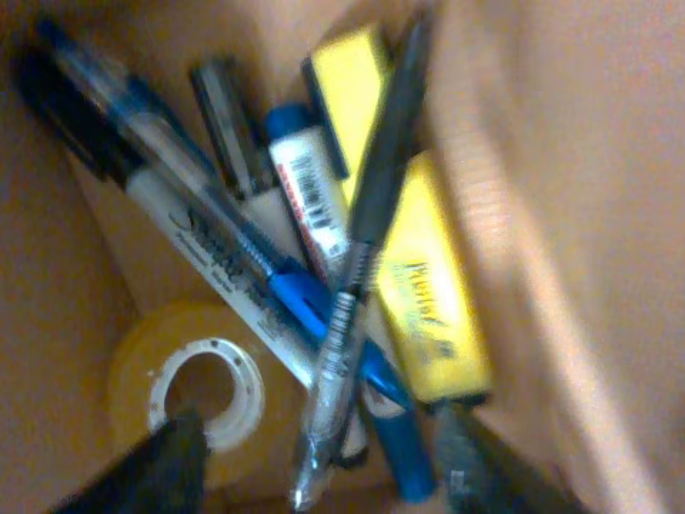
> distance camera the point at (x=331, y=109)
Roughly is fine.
about 12 centimeters
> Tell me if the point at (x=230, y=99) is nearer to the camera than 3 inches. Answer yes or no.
no
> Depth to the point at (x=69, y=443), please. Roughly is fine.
about 12 centimeters
